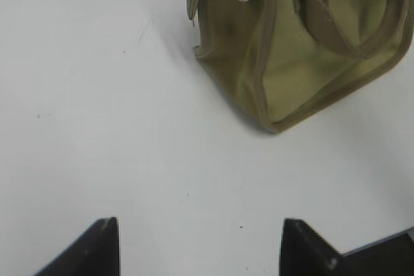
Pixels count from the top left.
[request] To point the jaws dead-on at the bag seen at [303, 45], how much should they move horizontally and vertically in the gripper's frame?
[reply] right 0.096 m, up 0.020 m
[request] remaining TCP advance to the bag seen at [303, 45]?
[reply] 0.270 m
